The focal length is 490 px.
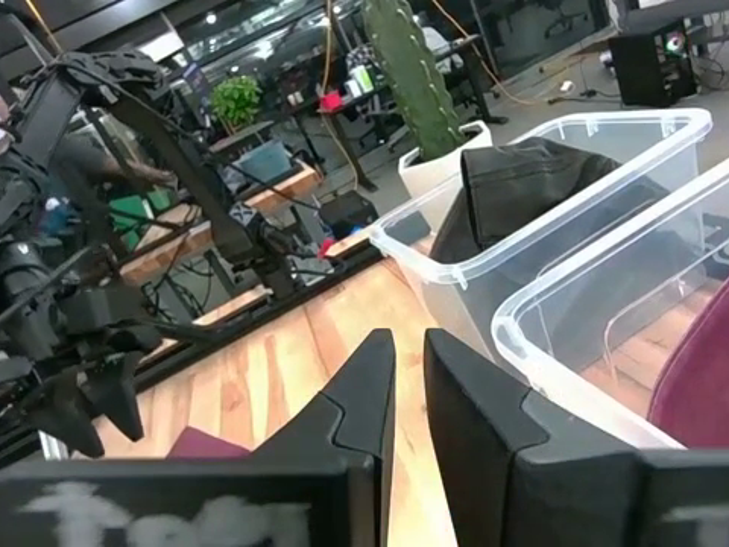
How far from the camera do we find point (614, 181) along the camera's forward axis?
343 mm

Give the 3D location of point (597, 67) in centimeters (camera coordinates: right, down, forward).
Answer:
(221.5, -195.5, 462.3)

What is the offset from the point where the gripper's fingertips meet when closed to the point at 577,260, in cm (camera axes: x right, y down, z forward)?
(11.3, -2.6, 17.8)

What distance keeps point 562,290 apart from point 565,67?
18.596 ft

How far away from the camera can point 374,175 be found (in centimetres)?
490.0

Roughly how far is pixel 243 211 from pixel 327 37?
444.3 centimetres

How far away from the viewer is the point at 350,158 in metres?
4.945

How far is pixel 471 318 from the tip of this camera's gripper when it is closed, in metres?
0.258

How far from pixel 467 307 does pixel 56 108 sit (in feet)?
1.529

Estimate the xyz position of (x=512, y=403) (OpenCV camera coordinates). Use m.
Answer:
(0.022, 0.019, 0.072)

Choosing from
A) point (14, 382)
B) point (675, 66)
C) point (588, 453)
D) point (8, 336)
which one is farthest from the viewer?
point (675, 66)

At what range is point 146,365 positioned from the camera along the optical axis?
2.637 ft

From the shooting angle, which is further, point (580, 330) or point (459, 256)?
point (459, 256)

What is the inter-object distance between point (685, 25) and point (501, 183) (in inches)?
146.29

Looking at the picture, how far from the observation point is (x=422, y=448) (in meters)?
0.413

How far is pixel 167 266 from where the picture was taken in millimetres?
1806

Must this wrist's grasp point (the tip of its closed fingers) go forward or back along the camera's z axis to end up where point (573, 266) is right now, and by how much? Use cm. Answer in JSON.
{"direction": "forward", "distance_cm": 17.6}

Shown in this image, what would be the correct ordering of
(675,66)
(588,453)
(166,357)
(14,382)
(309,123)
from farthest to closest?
(309,123) > (675,66) > (166,357) > (14,382) > (588,453)

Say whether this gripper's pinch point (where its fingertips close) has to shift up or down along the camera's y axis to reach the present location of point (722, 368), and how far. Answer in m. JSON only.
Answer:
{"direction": "down", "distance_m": 0.034}

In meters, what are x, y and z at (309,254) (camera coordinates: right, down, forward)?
(-0.092, -0.032, 0.827)

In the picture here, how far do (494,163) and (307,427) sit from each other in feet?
1.414

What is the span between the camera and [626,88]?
11.444ft

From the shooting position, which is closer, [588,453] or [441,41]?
[588,453]

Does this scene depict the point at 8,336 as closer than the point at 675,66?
Yes

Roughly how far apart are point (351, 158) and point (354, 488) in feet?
16.466

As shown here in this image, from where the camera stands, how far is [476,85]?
5.254 meters

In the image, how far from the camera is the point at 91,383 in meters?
0.465
